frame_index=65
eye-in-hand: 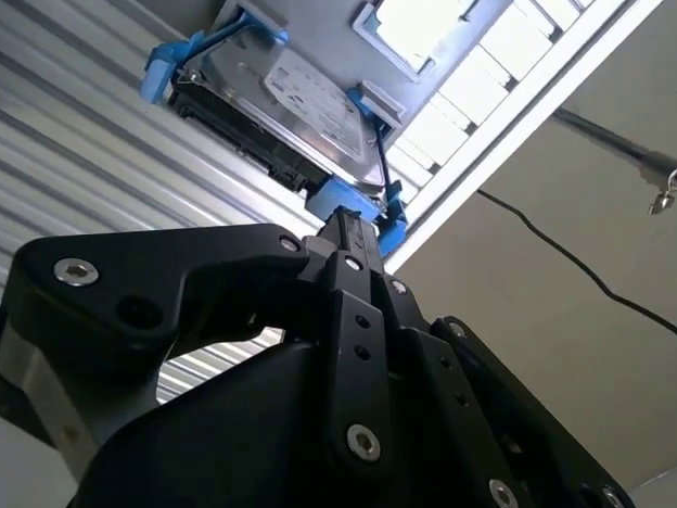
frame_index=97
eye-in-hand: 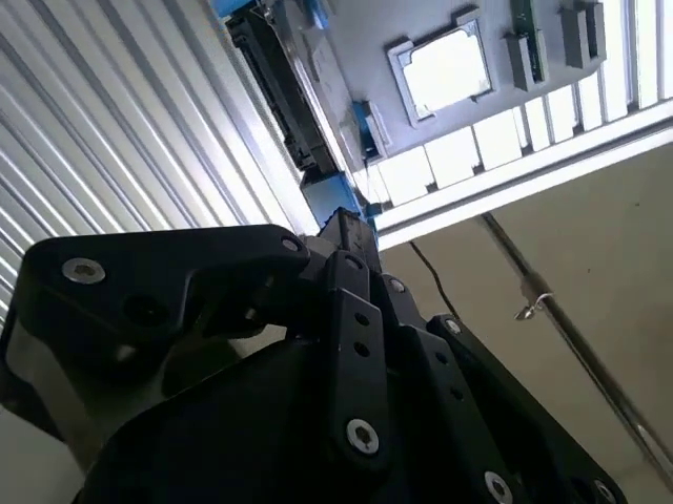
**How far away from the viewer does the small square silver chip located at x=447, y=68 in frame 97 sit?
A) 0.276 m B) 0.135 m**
A

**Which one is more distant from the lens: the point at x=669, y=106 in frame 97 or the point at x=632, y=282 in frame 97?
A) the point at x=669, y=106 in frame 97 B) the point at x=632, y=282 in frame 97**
B

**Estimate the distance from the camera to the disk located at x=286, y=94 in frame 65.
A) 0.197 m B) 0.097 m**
A

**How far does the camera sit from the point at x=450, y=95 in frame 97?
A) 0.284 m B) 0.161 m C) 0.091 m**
A

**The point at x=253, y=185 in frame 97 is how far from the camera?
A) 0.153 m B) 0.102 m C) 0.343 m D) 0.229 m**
C

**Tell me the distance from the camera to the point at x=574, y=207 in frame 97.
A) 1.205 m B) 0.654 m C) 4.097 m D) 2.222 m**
A

